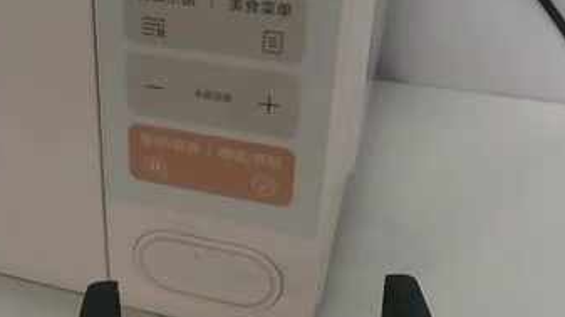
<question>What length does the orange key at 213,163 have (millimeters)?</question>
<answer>Around 59 mm long.</answer>
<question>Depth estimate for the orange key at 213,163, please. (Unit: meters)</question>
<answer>Roughly 0.225 m.</answer>
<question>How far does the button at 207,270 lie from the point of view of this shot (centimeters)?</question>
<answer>Around 24.6 cm.</answer>
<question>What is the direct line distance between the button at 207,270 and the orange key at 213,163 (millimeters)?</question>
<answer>48 mm or so.</answer>
